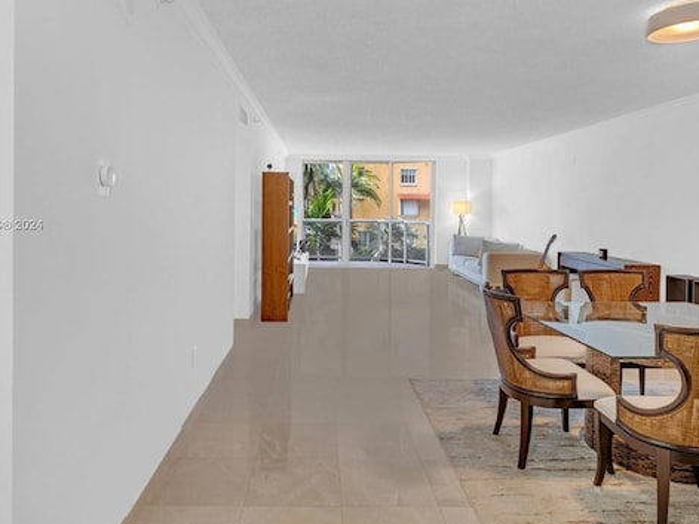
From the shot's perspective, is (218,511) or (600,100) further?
(600,100)

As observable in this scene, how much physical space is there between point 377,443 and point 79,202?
2275mm

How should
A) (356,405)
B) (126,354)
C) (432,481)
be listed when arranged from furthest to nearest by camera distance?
1. (356,405)
2. (432,481)
3. (126,354)

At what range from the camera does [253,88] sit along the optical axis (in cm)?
529

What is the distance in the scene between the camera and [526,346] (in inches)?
149

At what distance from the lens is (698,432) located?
240 centimetres

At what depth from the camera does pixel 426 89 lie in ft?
17.5

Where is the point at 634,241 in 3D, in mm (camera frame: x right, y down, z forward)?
(3381, -261, 6743)

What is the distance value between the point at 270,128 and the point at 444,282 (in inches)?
167

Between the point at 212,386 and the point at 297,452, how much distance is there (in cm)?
126

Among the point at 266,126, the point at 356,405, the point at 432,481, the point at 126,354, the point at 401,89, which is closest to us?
the point at 126,354

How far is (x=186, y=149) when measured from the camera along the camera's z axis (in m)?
3.25

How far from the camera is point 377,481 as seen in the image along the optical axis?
292 centimetres

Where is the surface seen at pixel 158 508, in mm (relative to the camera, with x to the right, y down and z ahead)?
(-890, 1136, 2621)

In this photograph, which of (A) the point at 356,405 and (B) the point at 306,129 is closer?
(A) the point at 356,405

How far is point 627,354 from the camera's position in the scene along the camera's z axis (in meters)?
2.75

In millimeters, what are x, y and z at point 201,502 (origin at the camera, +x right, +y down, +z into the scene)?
(-706, 1133, 2685)

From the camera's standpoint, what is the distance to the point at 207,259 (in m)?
3.89

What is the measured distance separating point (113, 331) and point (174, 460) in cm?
117

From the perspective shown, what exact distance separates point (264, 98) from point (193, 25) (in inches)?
101

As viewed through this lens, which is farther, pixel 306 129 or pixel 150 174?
pixel 306 129

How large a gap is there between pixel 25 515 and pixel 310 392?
9.04ft

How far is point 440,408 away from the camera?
400 cm
